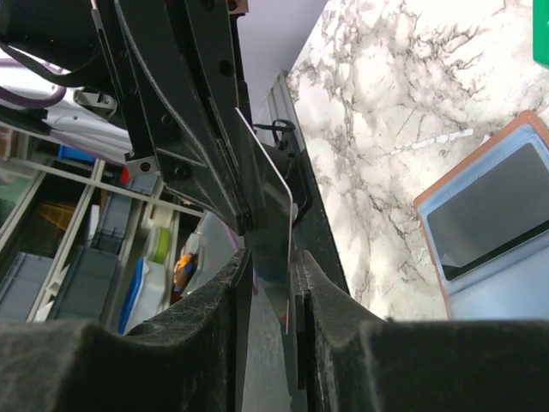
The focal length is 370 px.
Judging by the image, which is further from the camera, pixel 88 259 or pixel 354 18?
pixel 88 259

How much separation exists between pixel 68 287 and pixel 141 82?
2.11 metres

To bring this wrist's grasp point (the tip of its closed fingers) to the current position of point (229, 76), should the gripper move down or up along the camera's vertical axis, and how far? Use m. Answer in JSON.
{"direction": "up", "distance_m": 0.083}

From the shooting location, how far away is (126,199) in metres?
2.66

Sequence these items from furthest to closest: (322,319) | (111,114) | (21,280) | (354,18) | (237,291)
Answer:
1. (21,280)
2. (354,18)
3. (111,114)
4. (237,291)
5. (322,319)

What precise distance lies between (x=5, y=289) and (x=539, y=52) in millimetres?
2351

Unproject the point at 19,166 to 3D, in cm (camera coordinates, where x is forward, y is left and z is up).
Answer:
(248.2, 166.8, 25.6)

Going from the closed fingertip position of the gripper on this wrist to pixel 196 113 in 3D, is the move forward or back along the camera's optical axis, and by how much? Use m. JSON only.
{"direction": "forward", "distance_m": 0.024}

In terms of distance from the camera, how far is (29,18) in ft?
0.74

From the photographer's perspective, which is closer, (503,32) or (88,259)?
(503,32)

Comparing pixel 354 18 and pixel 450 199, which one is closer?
pixel 450 199

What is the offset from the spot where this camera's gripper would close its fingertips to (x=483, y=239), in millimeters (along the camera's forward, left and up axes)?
(74, -130, -2)

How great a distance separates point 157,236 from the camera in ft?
8.56

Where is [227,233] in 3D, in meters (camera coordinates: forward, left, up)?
(0.764, 0.094, -0.057)

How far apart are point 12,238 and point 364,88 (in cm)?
244.4

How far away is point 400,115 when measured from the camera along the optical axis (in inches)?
13.92

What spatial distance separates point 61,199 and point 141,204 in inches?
20.85

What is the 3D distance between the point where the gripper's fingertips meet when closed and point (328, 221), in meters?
0.28

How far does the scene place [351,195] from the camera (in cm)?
39.2

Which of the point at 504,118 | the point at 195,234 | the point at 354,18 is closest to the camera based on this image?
the point at 504,118

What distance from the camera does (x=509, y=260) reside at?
0.674 feet

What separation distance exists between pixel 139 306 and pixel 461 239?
2140 millimetres

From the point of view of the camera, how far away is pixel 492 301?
0.21 metres

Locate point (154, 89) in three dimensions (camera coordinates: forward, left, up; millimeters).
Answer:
(176, 56, 54)

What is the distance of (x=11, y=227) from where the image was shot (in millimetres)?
2216

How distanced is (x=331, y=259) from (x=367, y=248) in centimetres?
5.9

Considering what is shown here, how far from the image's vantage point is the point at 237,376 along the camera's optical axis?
8.7 centimetres
